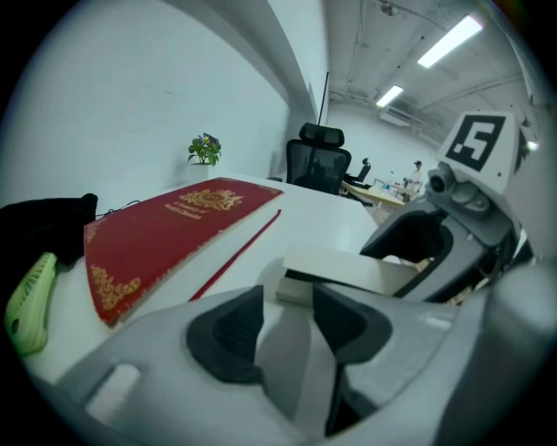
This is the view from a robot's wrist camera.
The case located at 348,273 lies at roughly 4 inches from the camera.
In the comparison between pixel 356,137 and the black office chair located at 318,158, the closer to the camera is the black office chair located at 318,158.
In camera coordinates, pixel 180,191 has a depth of 8 inches.
